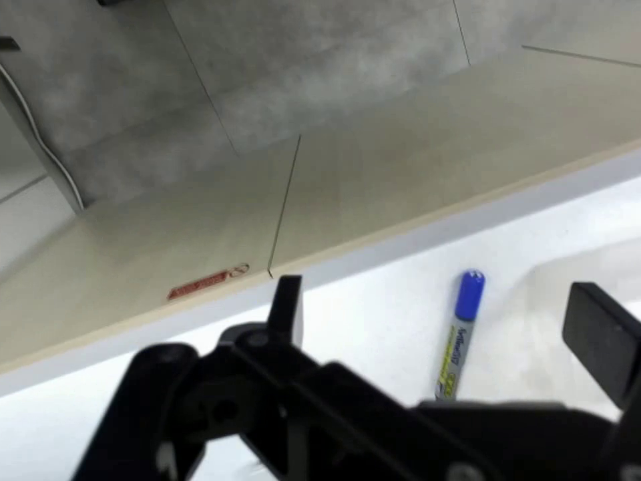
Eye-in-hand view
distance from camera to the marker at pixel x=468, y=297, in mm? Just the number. 370
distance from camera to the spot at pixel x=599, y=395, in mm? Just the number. 430
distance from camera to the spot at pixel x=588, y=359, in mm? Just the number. 142
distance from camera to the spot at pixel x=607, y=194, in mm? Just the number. 349
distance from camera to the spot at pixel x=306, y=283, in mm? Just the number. 401
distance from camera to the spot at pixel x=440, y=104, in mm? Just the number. 825
